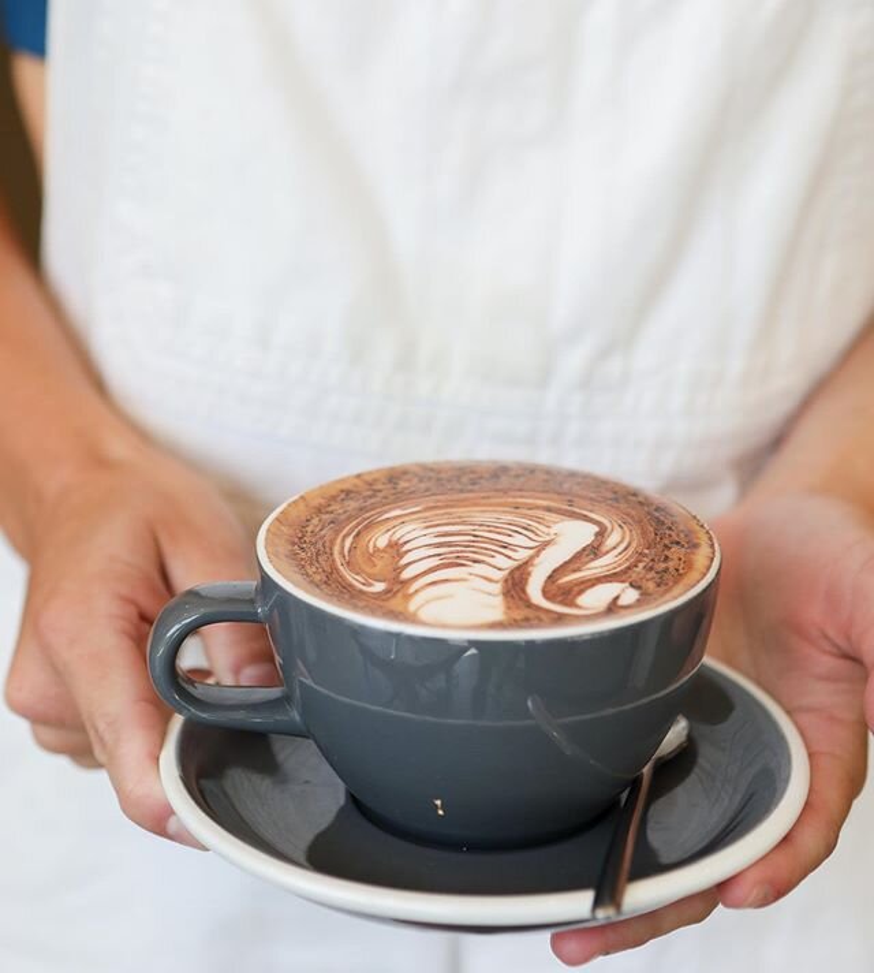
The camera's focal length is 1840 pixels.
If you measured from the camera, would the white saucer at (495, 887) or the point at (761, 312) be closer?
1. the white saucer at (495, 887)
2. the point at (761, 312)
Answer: 1
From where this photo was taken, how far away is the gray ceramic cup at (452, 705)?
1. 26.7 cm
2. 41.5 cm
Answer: 2
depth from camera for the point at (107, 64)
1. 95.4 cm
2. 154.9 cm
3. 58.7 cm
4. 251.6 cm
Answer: 3
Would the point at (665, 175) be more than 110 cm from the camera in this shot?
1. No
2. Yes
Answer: 1
